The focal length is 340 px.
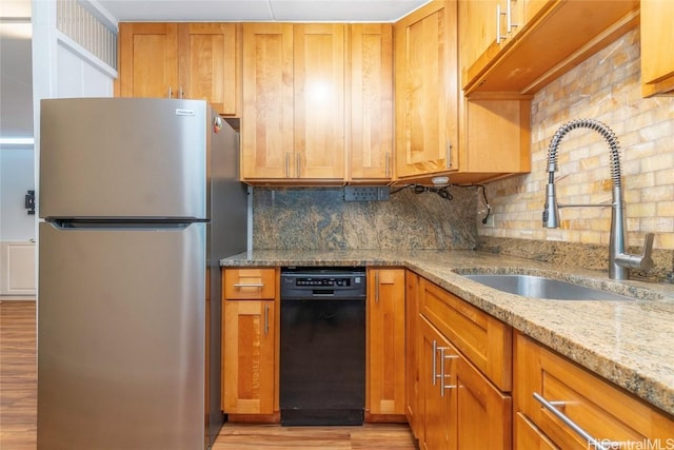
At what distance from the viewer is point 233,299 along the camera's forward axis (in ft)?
5.89

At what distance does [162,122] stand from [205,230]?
524 millimetres

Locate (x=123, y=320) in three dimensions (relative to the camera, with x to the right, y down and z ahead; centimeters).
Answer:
(-96, 43, 152)

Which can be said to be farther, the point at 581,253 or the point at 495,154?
the point at 495,154

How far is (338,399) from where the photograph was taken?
1.80m

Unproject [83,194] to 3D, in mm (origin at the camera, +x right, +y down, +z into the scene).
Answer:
(-1146, -138, 1526)

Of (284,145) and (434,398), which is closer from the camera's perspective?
(434,398)

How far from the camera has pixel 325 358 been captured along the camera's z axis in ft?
5.88

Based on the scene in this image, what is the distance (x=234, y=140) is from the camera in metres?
2.02

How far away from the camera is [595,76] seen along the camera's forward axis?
133 cm

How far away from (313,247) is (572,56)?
1.73m

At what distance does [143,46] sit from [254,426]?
2.33 meters

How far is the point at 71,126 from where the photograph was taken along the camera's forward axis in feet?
5.02

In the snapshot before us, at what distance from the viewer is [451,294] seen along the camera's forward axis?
1138mm

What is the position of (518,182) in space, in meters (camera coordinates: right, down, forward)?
(1.01, -0.23, 1.88)

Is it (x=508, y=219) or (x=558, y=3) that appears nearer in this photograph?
(x=558, y=3)

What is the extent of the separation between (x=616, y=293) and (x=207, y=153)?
1.66 m

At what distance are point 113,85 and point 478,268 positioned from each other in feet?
7.71

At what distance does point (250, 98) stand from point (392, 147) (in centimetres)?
93

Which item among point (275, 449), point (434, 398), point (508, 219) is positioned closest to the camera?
point (434, 398)

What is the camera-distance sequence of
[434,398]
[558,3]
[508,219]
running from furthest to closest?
[508,219]
[434,398]
[558,3]

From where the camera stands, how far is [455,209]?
7.82 feet

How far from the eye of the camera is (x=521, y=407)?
2.42ft
